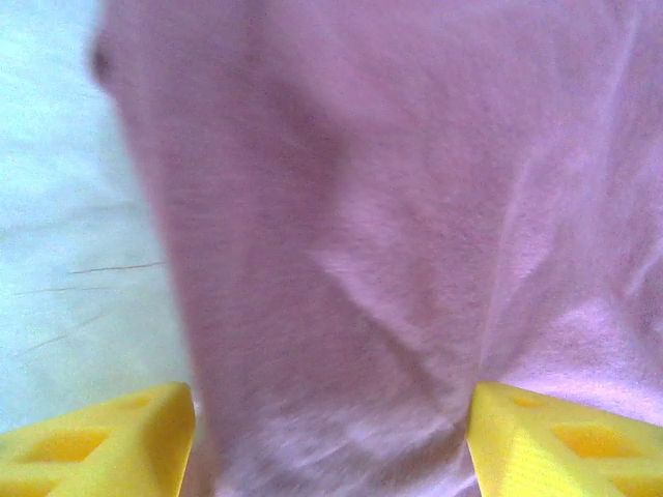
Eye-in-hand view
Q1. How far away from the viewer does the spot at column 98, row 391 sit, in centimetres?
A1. ~9.3 cm

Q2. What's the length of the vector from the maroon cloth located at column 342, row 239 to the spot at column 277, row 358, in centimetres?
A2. ~3.3 cm

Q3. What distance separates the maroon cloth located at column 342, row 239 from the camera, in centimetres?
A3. ~10.1 cm

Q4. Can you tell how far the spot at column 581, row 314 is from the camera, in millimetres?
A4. ~120 mm

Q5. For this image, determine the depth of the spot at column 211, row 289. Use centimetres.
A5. ~9.4 cm

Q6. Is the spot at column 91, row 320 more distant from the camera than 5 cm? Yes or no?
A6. yes

